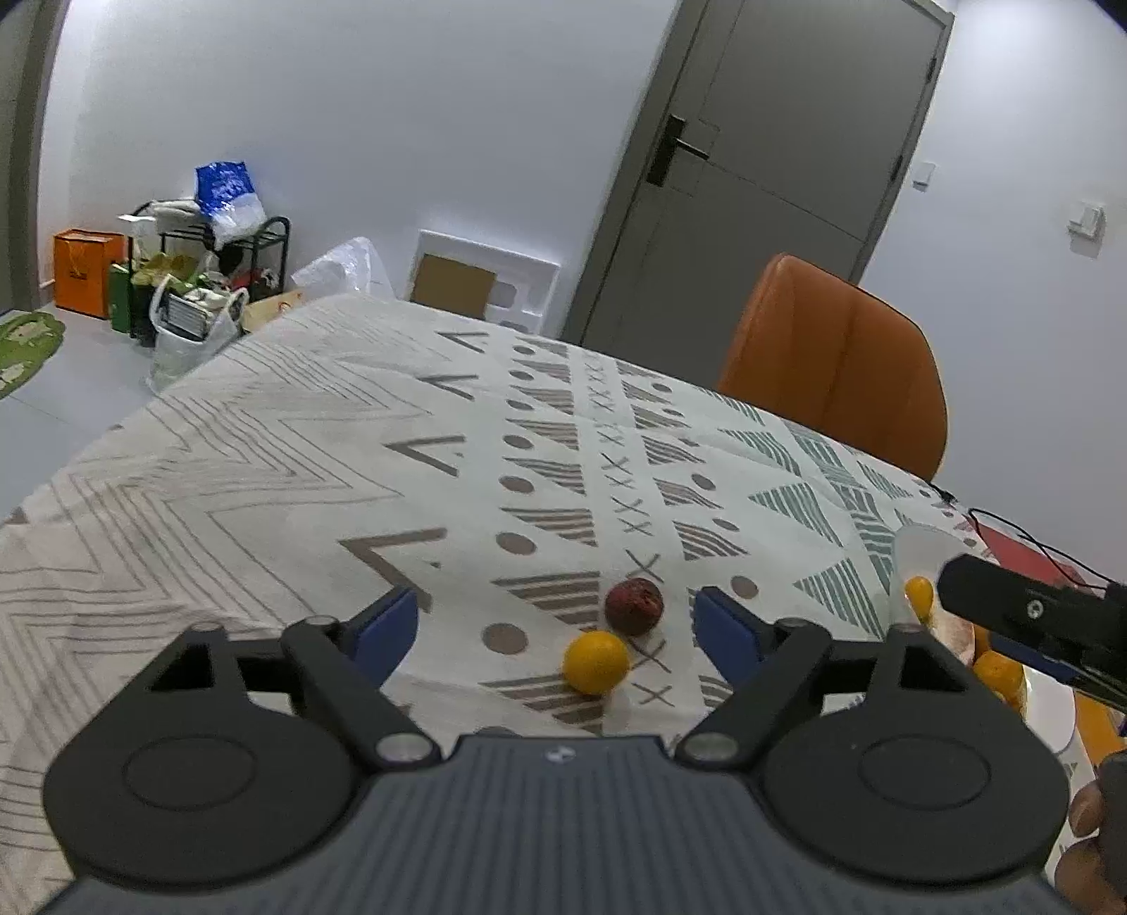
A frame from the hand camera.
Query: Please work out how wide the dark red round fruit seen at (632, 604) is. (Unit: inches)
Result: 1.0 inches
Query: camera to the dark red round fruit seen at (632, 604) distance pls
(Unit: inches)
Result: 8.4 inches
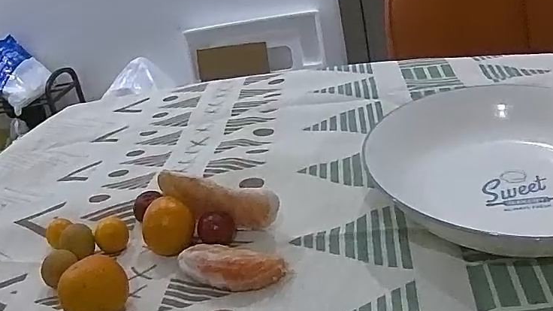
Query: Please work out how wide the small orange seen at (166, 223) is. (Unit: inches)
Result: 1.4 inches
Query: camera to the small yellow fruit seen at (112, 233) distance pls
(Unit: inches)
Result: 15.2 inches
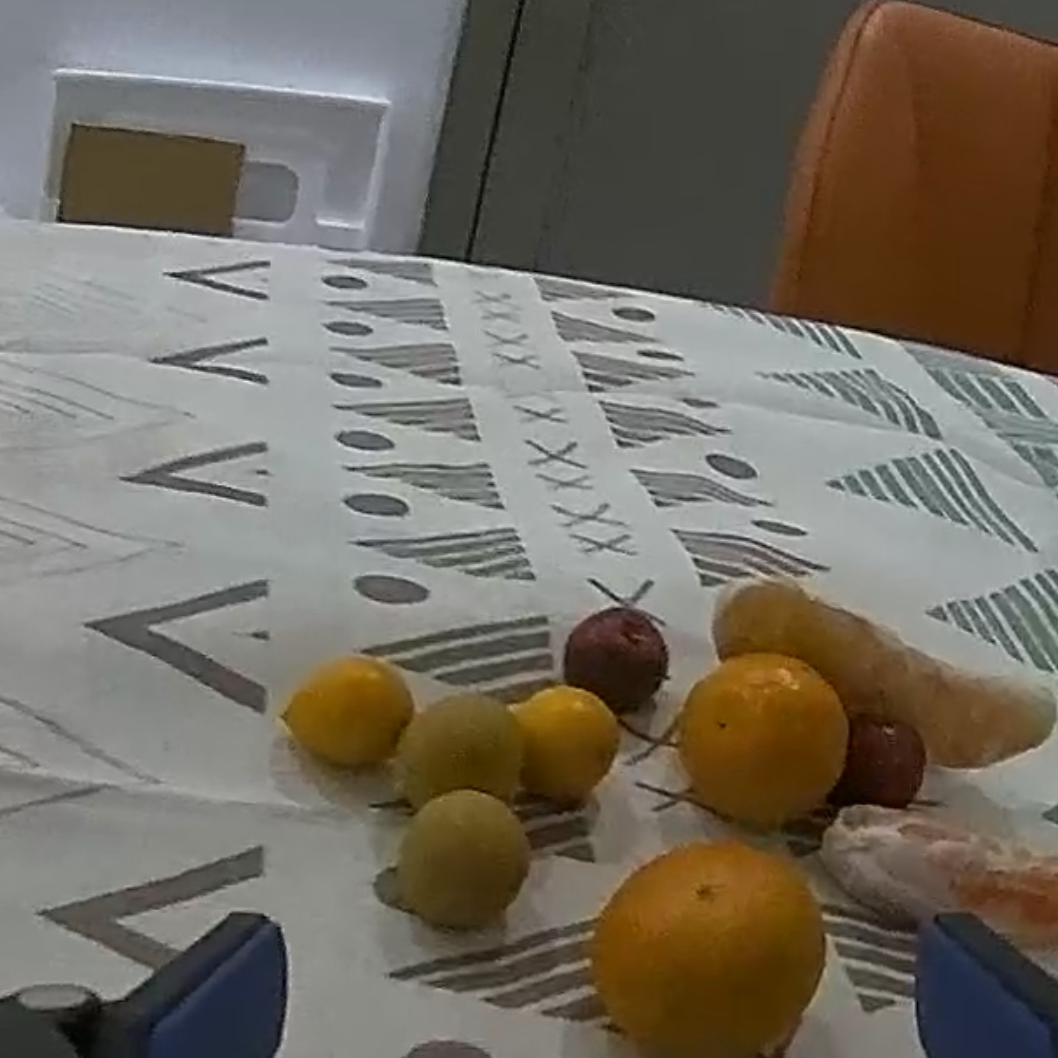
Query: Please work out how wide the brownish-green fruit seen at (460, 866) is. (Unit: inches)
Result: 1.0 inches
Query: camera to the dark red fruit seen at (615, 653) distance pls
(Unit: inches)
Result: 12.3 inches
